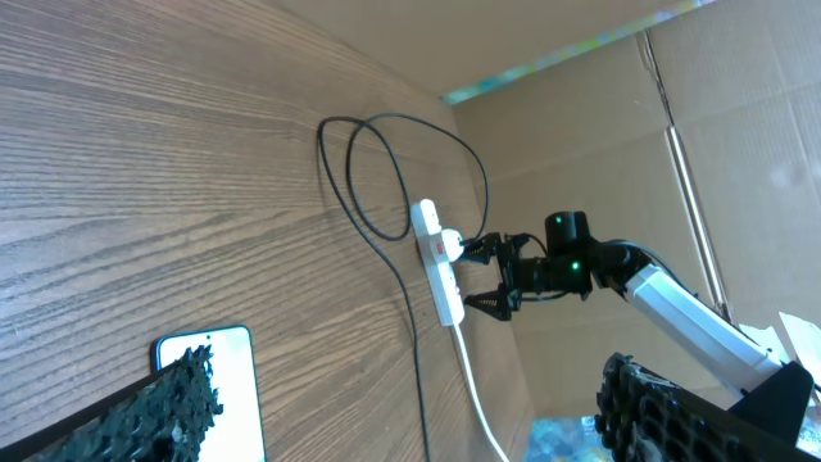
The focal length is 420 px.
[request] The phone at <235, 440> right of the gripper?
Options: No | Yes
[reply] No
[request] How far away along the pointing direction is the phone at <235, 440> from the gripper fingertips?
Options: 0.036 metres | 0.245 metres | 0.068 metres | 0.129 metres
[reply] 0.129 metres
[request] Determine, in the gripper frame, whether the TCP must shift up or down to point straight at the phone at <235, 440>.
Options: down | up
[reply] down
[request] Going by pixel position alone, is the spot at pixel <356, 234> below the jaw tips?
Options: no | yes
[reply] no
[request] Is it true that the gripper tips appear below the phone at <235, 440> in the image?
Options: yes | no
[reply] no
